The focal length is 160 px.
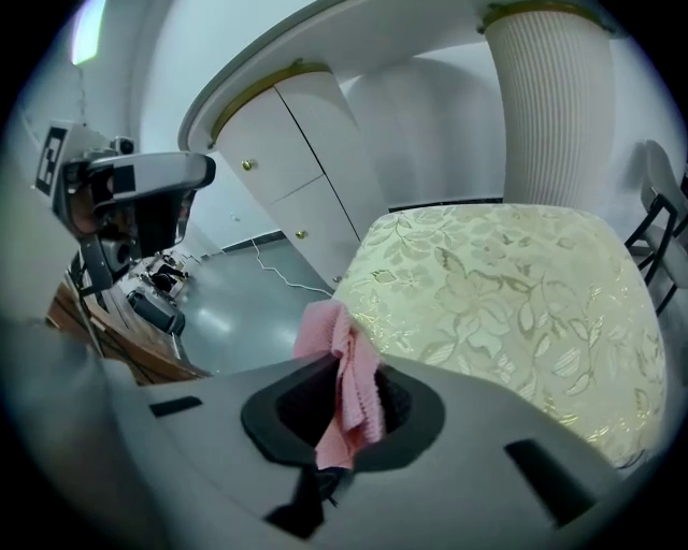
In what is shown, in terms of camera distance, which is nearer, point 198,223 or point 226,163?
point 226,163

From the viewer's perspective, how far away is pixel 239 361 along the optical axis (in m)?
0.813

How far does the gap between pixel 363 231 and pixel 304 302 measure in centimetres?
53.1

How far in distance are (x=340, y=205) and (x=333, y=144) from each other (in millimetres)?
154

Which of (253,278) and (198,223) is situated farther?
(198,223)

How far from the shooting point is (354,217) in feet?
1.479

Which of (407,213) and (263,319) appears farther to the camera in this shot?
(263,319)

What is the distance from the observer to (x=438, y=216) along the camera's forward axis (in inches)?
7.10

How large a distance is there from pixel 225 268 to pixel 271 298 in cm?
151.2

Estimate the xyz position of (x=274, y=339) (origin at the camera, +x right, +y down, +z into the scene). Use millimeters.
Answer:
(-384, 374, 789)

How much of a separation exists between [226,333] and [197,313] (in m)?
1.147

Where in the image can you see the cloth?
(341, 353)

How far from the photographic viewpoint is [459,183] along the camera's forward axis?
62.6cm

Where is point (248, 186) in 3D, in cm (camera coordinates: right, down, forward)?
(-26.2, -22.7, 36.9)

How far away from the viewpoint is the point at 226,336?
3.344 feet

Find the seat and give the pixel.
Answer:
(505, 289)

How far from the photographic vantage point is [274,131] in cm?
26.3

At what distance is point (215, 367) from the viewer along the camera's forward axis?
0.873 meters

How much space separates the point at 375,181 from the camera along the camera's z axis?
47.5cm
